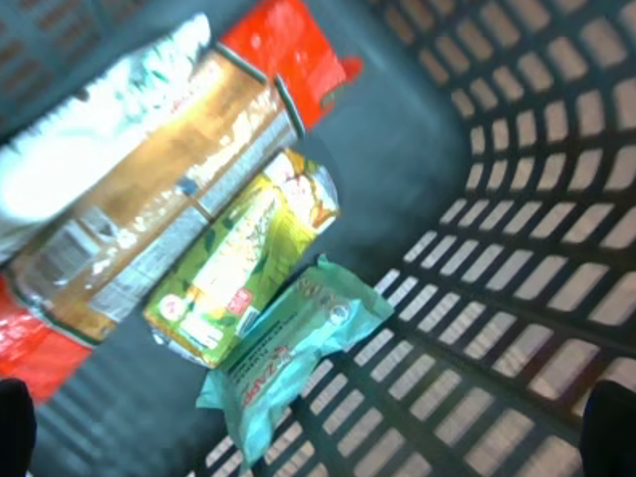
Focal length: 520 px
Query: What's the distance to the green packet at 331,310 from the camera position? I need it in inches.
Result: Around 12.0 inches
Query: Horizontal alignment with the green packet at 331,310 requires moving which way, left or right?
Result: Right
Query: What left-right shift would put the TCP in line with the red-ended packet at 20,328? I need it in inches.
Result: 6.0 inches left
Query: From the wrist camera, does the basket at 562,135 show up left or right of the gripper?
Result: Right
